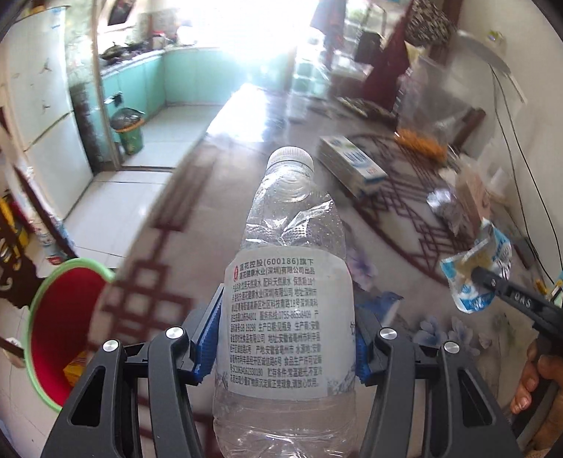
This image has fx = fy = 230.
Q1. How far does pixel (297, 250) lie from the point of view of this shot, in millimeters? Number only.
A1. 89

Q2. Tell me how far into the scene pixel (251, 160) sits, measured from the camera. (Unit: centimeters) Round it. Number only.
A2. 34

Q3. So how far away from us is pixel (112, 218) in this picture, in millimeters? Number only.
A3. 1115

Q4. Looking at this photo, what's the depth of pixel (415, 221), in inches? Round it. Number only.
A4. 12

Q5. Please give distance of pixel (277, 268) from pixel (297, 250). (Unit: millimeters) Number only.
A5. 11

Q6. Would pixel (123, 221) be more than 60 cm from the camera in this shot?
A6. Yes.

